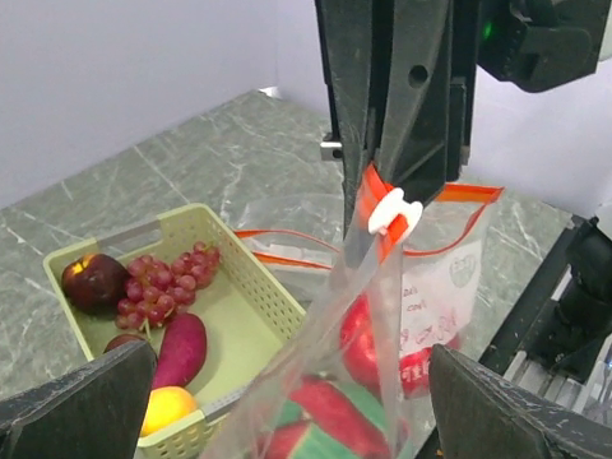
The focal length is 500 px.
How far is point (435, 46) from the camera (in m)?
0.200
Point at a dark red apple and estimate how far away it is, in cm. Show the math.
Location: (94, 278)
Opposite edges: (65, 268), (123, 297)
Size in pixels = sqrt((123 - 65)^2 + (297 - 268)^2) = 65 px
Actual size: about 7.3 cm
Depth = focal length * actual size / size in pixels = 500 * 7.3 / 65 = 56.2 cm
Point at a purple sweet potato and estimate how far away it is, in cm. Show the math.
Location: (181, 357)
Opposite edges: (161, 348), (205, 358)
Size in pixels = sqrt((205 - 161)^2 + (358 - 348)^2) = 45 px
Actual size: about 4.8 cm
Depth = focal length * actual size / size in pixels = 500 * 4.8 / 45 = 53.3 cm
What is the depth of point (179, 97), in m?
0.944
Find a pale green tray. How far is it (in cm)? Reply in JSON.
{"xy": [250, 314], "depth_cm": 63.1}
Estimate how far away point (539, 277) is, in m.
0.709
